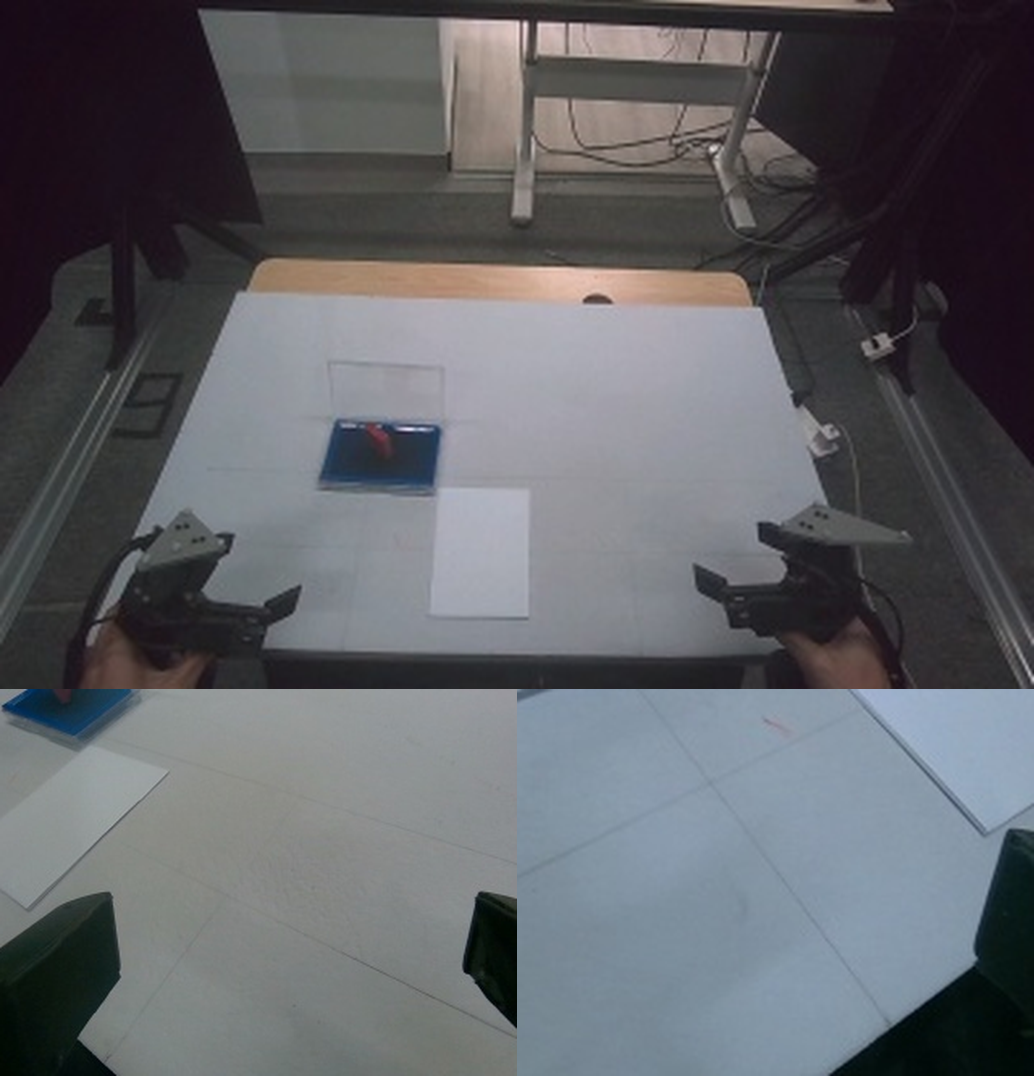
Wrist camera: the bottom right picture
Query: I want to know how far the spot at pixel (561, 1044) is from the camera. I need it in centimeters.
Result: 15.4 cm from the camera.
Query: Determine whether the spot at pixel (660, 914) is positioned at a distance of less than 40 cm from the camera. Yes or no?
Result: Yes
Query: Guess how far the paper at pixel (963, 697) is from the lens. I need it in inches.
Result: Maybe 10.5 in.
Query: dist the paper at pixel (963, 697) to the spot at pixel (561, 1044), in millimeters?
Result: 224 mm
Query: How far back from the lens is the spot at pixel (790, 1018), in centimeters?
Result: It's about 18.1 cm away.
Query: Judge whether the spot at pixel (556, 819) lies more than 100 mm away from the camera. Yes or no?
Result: Yes
